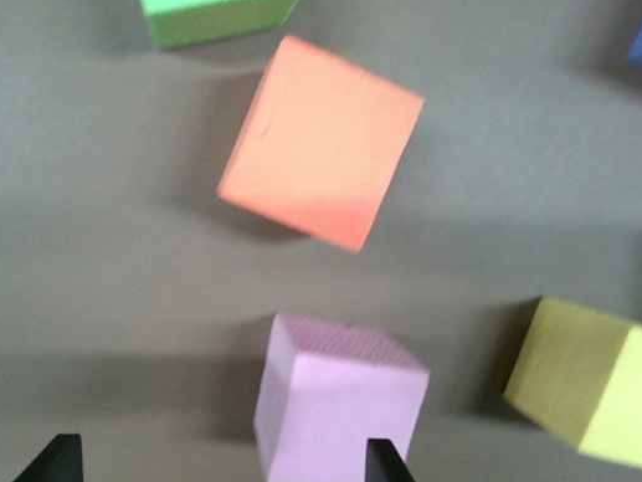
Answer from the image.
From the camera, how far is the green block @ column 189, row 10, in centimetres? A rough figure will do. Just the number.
17
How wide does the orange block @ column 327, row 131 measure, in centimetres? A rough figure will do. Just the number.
6
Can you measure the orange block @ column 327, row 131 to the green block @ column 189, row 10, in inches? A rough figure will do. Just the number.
3
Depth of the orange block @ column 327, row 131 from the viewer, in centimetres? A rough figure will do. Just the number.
18
